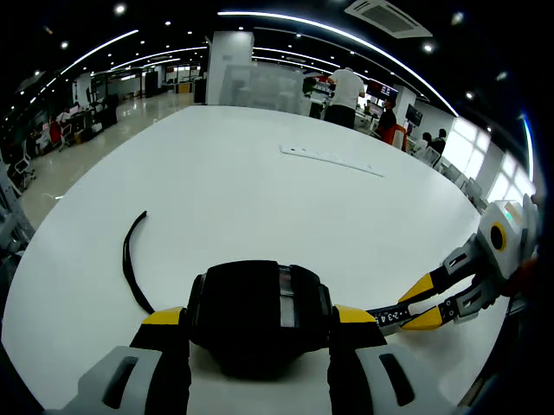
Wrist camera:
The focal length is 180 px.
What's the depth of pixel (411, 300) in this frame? 14.2cm
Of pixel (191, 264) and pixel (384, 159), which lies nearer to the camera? Pixel (191, 264)
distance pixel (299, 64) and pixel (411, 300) 635.9cm
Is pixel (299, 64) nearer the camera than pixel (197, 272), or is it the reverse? Pixel (197, 272)
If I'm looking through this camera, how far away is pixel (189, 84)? 412.9cm
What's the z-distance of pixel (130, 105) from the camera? 343.2cm
